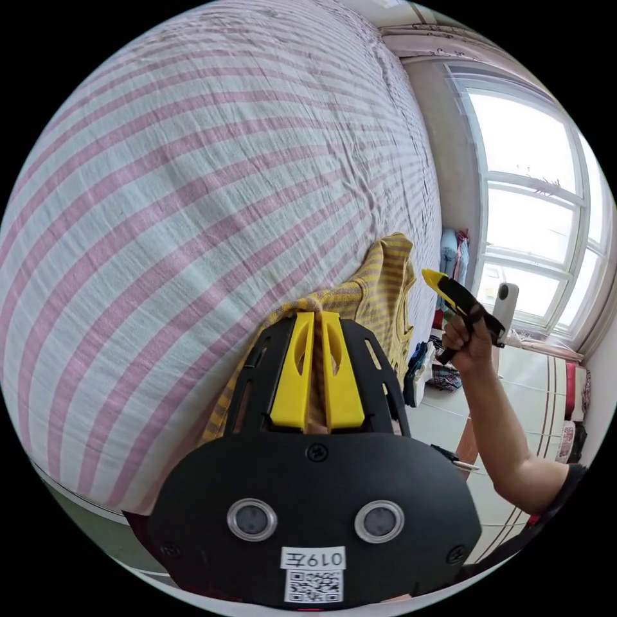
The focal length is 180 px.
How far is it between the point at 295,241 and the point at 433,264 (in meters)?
1.117

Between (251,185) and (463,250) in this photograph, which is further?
(463,250)

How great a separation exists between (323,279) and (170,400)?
202mm

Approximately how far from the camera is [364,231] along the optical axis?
283mm

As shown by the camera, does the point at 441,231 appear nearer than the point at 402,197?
No

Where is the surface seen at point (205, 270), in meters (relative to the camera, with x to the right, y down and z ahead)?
(-0.079, -0.031, 0.120)

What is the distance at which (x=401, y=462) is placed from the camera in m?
0.041

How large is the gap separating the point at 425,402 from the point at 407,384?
3.605 ft

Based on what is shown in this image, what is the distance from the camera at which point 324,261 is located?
0.215 m

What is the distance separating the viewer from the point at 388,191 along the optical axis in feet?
1.113

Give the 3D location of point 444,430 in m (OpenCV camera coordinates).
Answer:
(1.315, 1.165, 1.247)

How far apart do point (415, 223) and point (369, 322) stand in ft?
1.542

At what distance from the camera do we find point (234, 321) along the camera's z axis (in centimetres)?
14.5

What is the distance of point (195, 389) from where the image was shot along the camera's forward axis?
0.124m

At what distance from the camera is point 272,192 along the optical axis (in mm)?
140

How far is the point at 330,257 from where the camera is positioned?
0.223m

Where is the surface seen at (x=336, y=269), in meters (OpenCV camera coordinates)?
(0.035, -0.057, 0.239)

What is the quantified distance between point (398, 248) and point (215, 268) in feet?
1.048

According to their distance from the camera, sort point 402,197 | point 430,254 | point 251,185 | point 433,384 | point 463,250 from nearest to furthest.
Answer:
point 251,185 < point 402,197 < point 430,254 < point 463,250 < point 433,384

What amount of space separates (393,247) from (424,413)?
193.0 cm

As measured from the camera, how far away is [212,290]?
12.7cm

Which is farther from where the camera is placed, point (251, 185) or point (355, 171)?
point (355, 171)

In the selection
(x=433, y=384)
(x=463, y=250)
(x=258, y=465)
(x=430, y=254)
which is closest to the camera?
(x=258, y=465)
